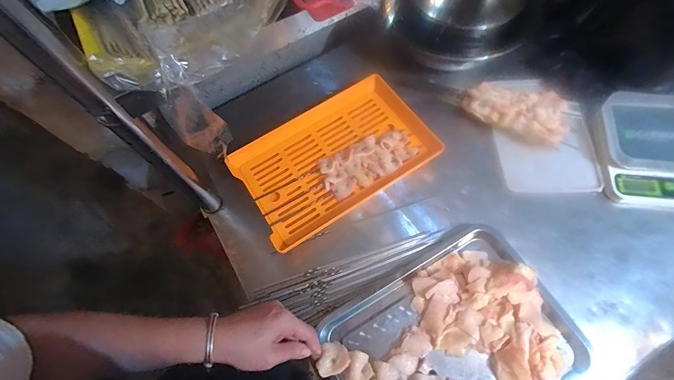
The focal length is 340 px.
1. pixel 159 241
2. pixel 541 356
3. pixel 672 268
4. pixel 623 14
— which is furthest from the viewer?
pixel 159 241

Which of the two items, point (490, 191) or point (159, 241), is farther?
point (159, 241)

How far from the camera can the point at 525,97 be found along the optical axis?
63.5cm

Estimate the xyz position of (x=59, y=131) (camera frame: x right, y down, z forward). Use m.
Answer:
(-0.545, -0.115, 0.666)

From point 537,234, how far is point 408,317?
262 millimetres

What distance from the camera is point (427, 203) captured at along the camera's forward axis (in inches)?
24.13

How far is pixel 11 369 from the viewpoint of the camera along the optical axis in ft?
0.891

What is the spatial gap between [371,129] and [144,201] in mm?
1287

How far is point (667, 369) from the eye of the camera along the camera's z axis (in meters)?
1.066

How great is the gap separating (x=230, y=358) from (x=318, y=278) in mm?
221

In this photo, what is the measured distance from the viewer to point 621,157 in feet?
1.937

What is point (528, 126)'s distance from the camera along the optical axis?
0.618 metres

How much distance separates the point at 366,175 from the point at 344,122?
0.411 feet

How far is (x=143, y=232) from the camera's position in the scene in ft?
4.928

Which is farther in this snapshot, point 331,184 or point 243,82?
point 243,82

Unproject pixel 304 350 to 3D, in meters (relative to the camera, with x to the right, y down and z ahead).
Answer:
(-0.039, 0.193, 0.409)

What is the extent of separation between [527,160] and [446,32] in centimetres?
28.2

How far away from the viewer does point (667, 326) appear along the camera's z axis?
0.508 meters

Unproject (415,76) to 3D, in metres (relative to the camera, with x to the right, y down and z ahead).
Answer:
(0.166, -0.240, 0.717)

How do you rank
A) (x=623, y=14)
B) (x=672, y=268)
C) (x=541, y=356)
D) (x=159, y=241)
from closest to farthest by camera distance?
1. (x=541, y=356)
2. (x=672, y=268)
3. (x=623, y=14)
4. (x=159, y=241)

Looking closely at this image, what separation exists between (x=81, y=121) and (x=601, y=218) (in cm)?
96.7

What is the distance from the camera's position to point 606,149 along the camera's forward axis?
594 mm

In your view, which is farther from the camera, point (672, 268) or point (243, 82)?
point (243, 82)
